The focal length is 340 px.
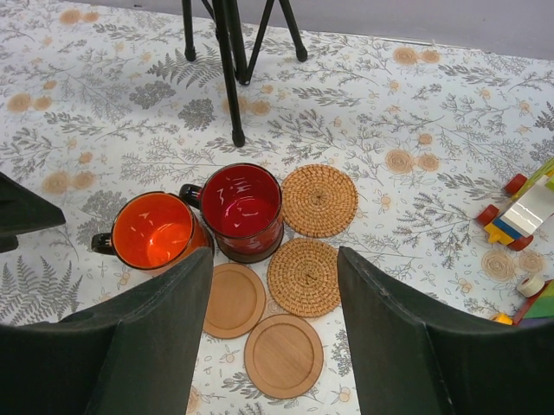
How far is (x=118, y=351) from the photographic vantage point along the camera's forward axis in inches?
2.48

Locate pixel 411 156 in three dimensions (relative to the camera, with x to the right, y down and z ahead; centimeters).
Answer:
(19.1, -7.9, 48.2)

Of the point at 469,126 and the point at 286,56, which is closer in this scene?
the point at 469,126

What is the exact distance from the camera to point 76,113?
539 mm

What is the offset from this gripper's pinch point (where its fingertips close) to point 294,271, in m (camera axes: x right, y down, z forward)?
(0.023, 0.056, 0.271)

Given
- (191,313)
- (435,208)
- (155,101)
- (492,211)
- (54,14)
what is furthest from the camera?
(54,14)

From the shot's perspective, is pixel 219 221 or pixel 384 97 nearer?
pixel 219 221

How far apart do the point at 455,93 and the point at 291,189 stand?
30.3cm

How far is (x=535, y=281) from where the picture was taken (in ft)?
1.253

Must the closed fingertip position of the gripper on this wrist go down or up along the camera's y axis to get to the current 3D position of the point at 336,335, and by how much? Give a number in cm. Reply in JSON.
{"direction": "down", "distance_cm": 12.5}

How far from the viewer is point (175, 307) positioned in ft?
0.316

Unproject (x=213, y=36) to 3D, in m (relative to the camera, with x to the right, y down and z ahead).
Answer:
(-0.112, -0.306, 0.591)

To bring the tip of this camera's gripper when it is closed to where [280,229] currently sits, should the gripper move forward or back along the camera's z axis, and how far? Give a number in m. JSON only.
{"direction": "forward", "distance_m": 0.278}

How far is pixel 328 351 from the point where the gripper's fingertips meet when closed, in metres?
0.285

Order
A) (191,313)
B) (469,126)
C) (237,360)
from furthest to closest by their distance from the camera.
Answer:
(469,126) → (237,360) → (191,313)

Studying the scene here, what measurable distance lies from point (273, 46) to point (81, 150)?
0.351 metres

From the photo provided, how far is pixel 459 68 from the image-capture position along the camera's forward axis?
21.25 inches

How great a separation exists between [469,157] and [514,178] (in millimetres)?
63

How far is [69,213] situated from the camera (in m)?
0.472

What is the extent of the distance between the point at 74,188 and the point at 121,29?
32.0 cm

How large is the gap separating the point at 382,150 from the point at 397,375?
0.448 m

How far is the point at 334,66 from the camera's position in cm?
55.3

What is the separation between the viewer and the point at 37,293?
0.430m

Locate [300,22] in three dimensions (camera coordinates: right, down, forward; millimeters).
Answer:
(42, -335, 598)

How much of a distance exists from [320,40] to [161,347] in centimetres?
60.0

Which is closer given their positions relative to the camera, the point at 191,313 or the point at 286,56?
the point at 191,313

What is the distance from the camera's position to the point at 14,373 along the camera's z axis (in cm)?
4.3
